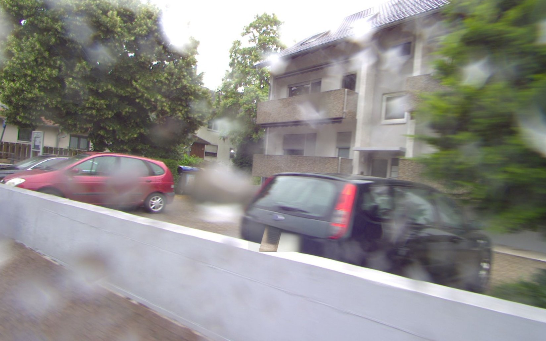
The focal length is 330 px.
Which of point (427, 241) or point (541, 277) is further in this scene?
point (541, 277)

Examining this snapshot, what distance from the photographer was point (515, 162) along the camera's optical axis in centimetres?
208

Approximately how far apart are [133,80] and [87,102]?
2.32 m

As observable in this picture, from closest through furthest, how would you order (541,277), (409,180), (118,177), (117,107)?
(541,277), (118,177), (409,180), (117,107)

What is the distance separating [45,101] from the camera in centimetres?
1274

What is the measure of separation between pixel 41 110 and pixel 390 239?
14252 millimetres

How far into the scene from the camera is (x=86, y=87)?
13412mm

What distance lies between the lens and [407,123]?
12940 mm

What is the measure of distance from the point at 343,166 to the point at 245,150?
1728 cm

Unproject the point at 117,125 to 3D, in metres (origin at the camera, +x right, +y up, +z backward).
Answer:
(-6.85, 1.89, -14.89)

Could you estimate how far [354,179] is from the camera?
1398cm

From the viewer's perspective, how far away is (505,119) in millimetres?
2092

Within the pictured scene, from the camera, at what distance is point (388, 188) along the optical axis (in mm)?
13404

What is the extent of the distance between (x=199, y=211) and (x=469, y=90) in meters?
10.1

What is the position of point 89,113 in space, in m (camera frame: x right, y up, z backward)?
(-7.27, 2.19, -13.43)

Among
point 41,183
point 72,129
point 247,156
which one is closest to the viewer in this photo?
point 41,183

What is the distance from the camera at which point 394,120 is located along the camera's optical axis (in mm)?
13493

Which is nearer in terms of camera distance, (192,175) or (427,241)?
(427,241)

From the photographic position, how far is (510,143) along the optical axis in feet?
7.34

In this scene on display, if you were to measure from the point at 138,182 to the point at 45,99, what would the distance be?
6.59 m

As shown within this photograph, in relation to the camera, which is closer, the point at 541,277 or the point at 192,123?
the point at 541,277

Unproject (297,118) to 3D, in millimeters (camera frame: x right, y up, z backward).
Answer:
(1167, 2403, -15687)

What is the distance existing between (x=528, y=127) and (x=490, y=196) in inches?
18.5
